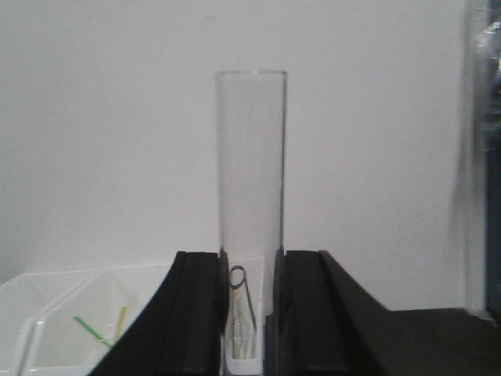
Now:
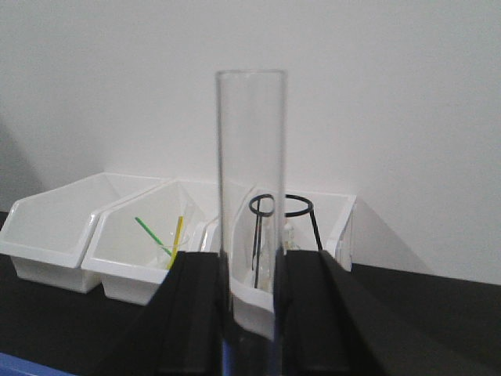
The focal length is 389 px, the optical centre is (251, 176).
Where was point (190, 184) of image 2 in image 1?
[121, 271]
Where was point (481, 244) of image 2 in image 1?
[380, 281]
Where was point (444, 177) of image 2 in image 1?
[343, 231]
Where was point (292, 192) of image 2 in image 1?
hidden
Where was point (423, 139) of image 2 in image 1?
[322, 202]
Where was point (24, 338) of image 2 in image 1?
out of view
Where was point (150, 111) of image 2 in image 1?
[73, 205]
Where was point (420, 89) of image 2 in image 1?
[313, 164]
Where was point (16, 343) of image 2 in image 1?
out of view
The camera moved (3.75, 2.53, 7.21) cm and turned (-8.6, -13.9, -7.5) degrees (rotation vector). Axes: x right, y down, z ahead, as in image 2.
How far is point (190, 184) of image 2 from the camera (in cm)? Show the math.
Same point in image 1: (121, 271)
Lens distortion: small
With the camera's turn undone = (121, 271) rotated by (8.6, 13.9, 7.5) degrees = (215, 197)
Parallax in x = 215 - 190 = 25 px
Pixels from centre = 215 - 251 = -36 px
Depth = (focal length * move right - pixels from centre * move ahead) / parallax = (389 * 3.75 - (-36) * 7.21) / 25 = (1458.75 - (-259.56)) / 25 = 1718.31 / 25 = 68.7 cm
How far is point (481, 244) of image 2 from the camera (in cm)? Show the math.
Same point in image 1: (380, 281)
Lens distortion: small
With the camera's turn undone = (380, 281) rotated by (8.6, 13.9, 7.5) degrees = (476, 252)
Parallax in y = 252 - 244 = 8 px, too small to triangulate
Depth ~ 54.5 cm
